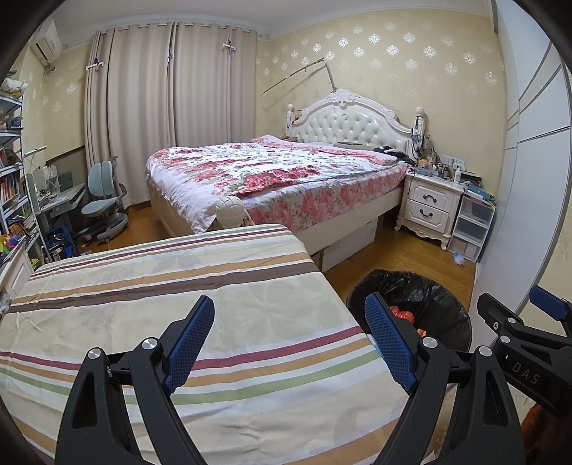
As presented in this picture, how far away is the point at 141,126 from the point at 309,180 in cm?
240.4

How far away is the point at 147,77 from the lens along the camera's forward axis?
1.69 meters

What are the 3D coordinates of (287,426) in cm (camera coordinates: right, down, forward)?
(-0.1, 16.5, 14.4)

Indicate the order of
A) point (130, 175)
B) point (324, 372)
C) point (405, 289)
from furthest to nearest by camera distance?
1. point (130, 175)
2. point (405, 289)
3. point (324, 372)

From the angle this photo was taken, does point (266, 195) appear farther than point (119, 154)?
No

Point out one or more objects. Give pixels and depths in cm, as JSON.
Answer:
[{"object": "floral-covered bed", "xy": [272, 175], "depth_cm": 87.2}, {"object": "bin", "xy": [429, 293], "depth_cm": 41.1}, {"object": "striped cloth", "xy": [161, 297], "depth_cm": 28.4}, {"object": "desk chair", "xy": [104, 200], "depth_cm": 167.3}]

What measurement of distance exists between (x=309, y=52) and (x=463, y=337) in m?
3.35

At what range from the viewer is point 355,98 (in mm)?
1989

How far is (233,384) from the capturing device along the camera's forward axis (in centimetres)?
18.0

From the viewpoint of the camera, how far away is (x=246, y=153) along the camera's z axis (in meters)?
1.61

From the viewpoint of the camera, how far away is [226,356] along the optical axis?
21.0 cm

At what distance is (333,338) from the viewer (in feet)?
0.78

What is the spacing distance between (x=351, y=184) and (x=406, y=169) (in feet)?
2.90

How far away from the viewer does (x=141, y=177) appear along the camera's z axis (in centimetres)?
222.8

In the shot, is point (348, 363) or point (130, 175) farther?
point (130, 175)

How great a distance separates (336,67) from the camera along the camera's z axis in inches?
79.94

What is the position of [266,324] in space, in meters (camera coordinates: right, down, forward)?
(-0.028, 0.103, 0.255)

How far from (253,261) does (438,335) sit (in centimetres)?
41.0
